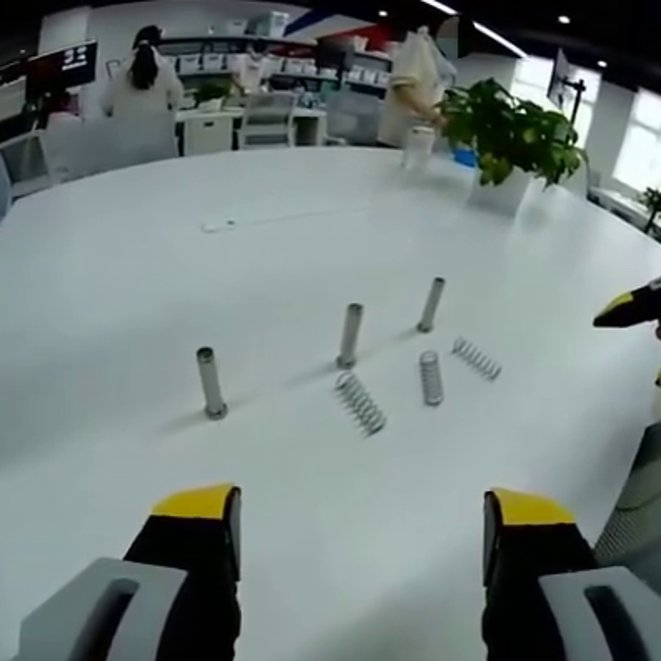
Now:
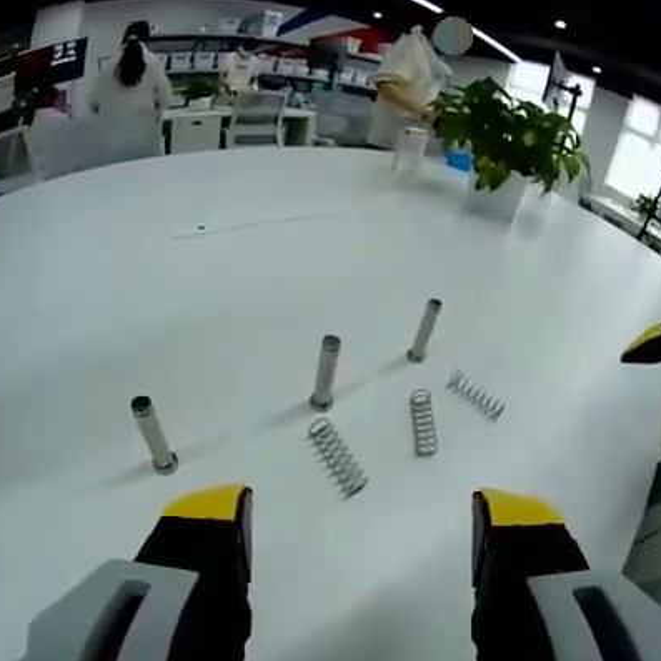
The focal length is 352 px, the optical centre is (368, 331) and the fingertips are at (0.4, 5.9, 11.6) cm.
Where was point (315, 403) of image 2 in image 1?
[341, 363]
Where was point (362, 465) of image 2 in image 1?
[381, 410]
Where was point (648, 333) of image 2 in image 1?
[617, 300]
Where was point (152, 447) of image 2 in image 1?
[207, 393]
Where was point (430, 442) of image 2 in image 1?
[437, 394]
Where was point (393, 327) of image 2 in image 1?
[405, 304]
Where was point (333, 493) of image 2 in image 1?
[357, 432]
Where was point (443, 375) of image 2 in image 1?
[448, 343]
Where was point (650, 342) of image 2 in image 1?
[619, 307]
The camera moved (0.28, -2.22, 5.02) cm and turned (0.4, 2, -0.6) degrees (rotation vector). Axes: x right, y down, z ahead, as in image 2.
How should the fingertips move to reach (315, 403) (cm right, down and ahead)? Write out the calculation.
Match in image 1: (341, 363)
Lens distortion: small
With the camera's turn undone = (341, 363) rotated by (-0.4, -2, 0.6) degrees = (328, 365)
Shift in y = 365 - 403 = -38 px
Pixels from centre = 365 - 331 = 34 px
Depth = (focal length * move down - pixels from centre * move ahead) / shift = (352 * (-2.22) - 34 * 5.02) / (-38) = (-781.44 - 170.68) / (-38) = -952.12 / (-38) = 25.1 cm
Right of the camera = (x - centre x) * depth / focal length = (315 - 368) * 25.1 / 352 = -3.8 cm
Down from the camera = (y - centre y) * depth / focal length = (403 - 331) * 25.1 / 352 = 5.1 cm
From the fingertips = (right, down, depth) - fingertips = (-3.8, 5.1, 25.1) - (0.4, 5.9, 11.6) = (-4.2, -0.8, 13.5) cm
Between the fingers? no
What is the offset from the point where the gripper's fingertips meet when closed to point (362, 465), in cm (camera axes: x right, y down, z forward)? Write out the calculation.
Match in image 1: (381, 410)
Lens distortion: too large to triangulate
Estimated depth: about 21.2 cm
Right of the camera: about -0.4 cm
Down from the camera: about 8.5 cm
From the fingertips = (right, down, depth) - fingertips = (-0.4, 8.5, 21.2) - (0.4, 5.9, 11.6) = (-0.8, 2.6, 9.6) cm
Between the fingers? no
